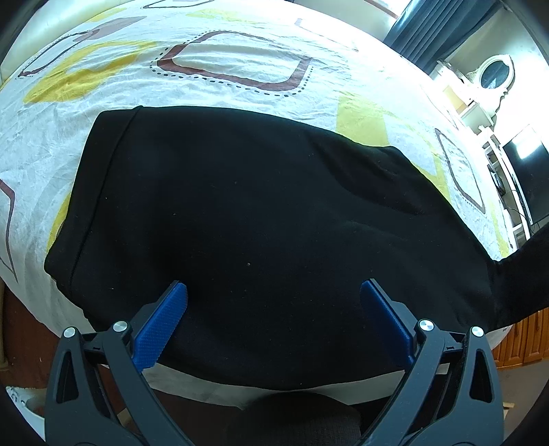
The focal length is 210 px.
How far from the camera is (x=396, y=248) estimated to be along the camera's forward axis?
0.524 ft

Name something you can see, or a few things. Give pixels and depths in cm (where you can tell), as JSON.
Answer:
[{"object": "dark strip", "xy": [522, 274]}, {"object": "bed", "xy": [240, 65], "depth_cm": 22.5}]

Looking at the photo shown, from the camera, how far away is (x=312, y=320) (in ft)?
0.38

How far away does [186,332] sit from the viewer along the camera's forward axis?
0.10 metres

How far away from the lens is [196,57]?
0.21 metres

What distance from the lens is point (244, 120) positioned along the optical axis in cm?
14.5

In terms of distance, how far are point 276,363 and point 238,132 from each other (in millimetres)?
154

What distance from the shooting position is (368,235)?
0.15m

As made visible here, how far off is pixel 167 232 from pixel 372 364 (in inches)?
6.49

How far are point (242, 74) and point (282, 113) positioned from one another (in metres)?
0.09

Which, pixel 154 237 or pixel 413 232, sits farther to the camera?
pixel 413 232

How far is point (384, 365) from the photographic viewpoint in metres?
0.12

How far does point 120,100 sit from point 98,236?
160 mm

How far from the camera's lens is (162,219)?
0.11m

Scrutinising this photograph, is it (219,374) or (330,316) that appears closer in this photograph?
(219,374)

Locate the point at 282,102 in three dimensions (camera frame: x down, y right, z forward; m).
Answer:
(-0.133, 0.010, 0.209)

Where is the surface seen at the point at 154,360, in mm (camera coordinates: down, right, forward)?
(56, -48, 61)

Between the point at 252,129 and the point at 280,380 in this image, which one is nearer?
the point at 280,380
